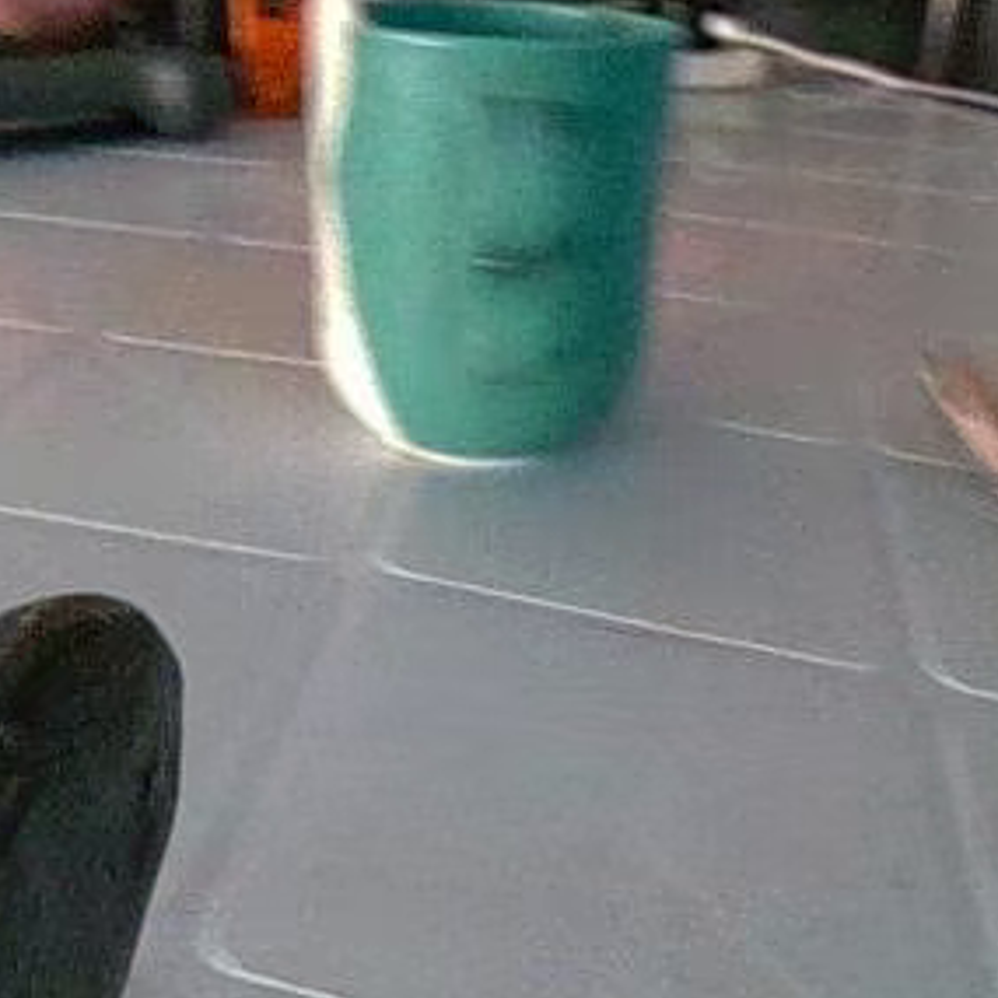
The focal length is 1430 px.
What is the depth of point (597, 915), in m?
0.197
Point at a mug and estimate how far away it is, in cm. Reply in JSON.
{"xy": [488, 134], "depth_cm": 26.9}
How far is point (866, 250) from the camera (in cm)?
51.6
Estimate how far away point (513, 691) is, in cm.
24.5
